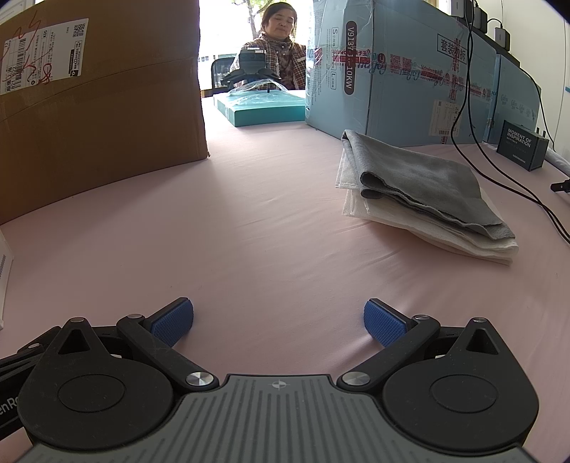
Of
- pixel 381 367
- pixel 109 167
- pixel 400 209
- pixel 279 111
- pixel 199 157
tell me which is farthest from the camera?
pixel 279 111

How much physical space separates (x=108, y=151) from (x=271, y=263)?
0.255m

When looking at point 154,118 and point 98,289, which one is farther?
point 154,118

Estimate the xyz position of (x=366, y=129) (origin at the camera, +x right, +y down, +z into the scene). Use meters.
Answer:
(0.127, -0.161, 0.350)

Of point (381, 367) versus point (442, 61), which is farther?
point (442, 61)

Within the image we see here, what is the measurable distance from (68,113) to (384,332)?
36.7cm

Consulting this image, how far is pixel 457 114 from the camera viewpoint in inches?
16.22

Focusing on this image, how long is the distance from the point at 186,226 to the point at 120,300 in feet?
0.286

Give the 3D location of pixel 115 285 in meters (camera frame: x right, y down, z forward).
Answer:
(-0.115, 0.032, 0.160)

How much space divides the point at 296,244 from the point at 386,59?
307 millimetres

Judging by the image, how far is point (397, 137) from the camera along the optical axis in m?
0.381

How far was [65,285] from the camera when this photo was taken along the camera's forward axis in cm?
15.6

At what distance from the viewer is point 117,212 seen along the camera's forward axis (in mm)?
236

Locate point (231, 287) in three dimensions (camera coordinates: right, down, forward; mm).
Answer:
(-30, 30, 164)

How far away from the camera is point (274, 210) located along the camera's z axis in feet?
0.776

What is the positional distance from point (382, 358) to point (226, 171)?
28.1 centimetres

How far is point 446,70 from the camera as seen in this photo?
0.338 metres

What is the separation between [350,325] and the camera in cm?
14.1

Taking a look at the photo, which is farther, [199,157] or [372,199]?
[199,157]

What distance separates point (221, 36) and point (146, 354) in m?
3.326

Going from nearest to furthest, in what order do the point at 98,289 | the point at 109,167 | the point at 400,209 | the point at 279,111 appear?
the point at 98,289, the point at 400,209, the point at 109,167, the point at 279,111

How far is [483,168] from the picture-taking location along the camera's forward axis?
374 mm

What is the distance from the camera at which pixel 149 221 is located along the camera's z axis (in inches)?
8.74
